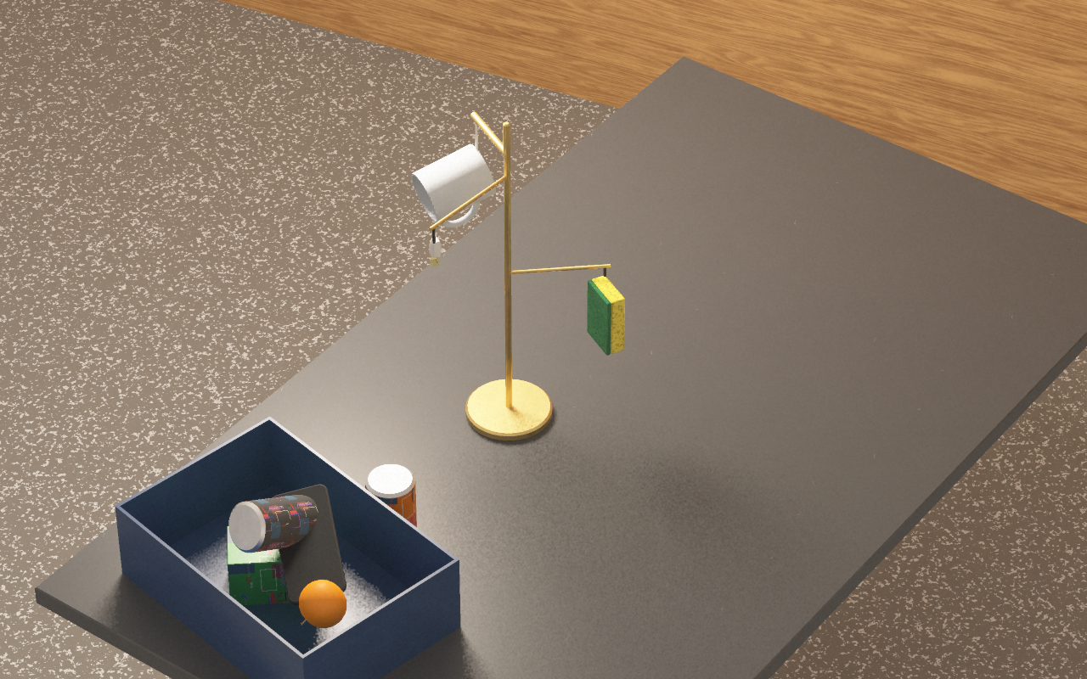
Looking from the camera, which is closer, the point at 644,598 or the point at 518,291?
the point at 644,598

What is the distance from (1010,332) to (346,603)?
1.142m

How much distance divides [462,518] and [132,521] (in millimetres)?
459

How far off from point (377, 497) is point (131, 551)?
330 millimetres

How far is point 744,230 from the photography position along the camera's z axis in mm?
5111

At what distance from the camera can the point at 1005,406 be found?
4.804 metres

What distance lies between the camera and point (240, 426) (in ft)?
15.657

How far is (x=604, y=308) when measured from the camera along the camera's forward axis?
4598 millimetres

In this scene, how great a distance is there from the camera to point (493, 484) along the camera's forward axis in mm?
4681

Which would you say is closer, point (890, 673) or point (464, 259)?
point (464, 259)

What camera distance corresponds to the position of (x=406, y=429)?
4767mm

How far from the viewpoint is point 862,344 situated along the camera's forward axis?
490.9cm

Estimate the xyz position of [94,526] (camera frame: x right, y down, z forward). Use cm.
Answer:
(-76.6, 31.9, 587.1)

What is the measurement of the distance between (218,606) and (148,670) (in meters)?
1.273

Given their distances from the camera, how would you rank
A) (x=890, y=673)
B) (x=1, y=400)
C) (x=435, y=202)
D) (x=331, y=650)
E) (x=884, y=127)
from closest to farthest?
(x=331, y=650)
(x=435, y=202)
(x=890, y=673)
(x=1, y=400)
(x=884, y=127)

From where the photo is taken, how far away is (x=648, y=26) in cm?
664.6

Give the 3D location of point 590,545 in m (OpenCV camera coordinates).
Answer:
(0.063, 0.275, 4.588)
